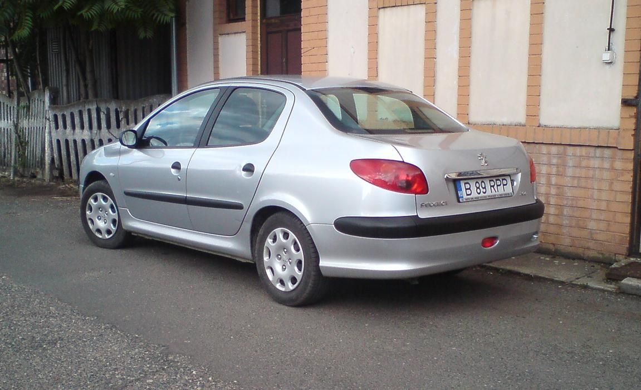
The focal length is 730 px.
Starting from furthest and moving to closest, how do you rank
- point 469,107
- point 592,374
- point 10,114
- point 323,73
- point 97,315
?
point 10,114, point 323,73, point 469,107, point 97,315, point 592,374

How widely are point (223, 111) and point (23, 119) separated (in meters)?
7.98

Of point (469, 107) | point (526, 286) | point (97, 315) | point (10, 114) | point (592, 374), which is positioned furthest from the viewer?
point (10, 114)

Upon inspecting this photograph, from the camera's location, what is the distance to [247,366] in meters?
4.07

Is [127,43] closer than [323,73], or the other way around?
[323,73]

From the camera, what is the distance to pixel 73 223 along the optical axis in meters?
8.47

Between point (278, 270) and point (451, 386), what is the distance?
5.77 feet

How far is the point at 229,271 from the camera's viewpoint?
627 centimetres

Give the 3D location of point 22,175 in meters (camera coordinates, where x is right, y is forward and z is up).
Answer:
(-5.12, 12.59, 0.34)

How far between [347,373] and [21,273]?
3.40 metres

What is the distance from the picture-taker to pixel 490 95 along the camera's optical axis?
7.53m

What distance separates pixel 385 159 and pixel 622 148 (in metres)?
2.97

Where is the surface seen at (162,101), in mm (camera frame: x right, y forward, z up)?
(-2417, 11234, 1435)

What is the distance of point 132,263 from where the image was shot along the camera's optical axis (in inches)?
255

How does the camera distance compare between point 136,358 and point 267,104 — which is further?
point 267,104

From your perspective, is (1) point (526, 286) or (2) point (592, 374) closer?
(2) point (592, 374)

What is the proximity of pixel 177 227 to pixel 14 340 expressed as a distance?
1.88 m

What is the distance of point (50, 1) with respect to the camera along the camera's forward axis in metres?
10.6

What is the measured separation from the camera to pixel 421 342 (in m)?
4.48

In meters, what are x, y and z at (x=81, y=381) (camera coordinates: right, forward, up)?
(-1.26, 3.87, -0.98)

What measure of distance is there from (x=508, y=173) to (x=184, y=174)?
2555 mm

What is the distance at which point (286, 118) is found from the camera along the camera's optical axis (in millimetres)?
5348

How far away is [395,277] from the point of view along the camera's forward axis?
183 inches
